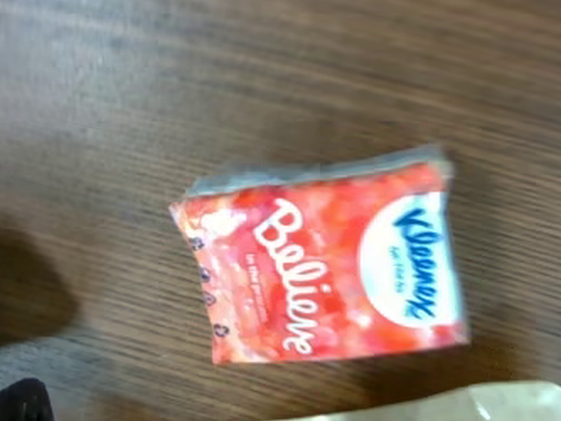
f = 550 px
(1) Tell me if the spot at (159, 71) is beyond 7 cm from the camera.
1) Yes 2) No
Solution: 1
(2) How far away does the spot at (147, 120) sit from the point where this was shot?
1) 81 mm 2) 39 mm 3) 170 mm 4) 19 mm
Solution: 3
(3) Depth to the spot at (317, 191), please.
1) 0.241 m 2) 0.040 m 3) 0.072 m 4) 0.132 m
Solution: 4
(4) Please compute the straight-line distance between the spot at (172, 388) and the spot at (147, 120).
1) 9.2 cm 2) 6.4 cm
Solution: 1
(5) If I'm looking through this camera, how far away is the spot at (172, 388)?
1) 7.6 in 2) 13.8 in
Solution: 1
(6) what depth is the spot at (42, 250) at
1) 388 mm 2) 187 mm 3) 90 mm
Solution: 2
